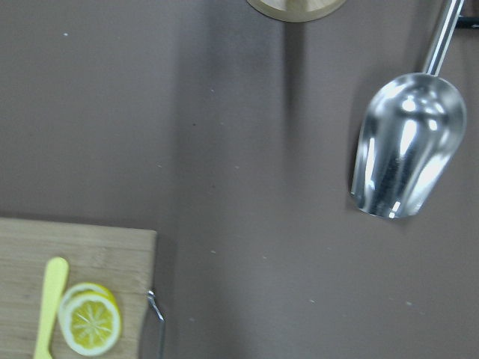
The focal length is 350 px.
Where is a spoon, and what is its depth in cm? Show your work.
Position in the image: (413, 129)
Opposite edges: (383, 87), (462, 136)
Apparent size = √((462 - 383)² + (136 - 87)²) = 93 px
True size ≈ 9.1 cm
Distance from the camera = focal length × true size / apparent size = 350 × 9.1 / 93 = 34.2 cm
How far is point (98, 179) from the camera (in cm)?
38.5
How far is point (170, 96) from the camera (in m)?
0.391
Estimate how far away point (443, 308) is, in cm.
36.6
